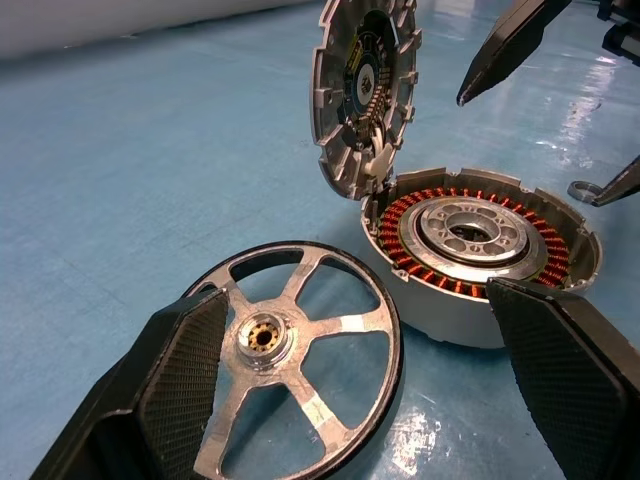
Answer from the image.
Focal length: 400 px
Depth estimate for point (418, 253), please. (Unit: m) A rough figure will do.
0.16 meters
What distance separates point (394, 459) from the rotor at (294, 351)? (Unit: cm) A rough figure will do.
5 centimeters
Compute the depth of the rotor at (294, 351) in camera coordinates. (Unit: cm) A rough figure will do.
12 centimeters
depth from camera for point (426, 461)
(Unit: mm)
129 millimeters
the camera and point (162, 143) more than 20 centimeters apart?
yep
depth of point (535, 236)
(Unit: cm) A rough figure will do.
17 centimeters
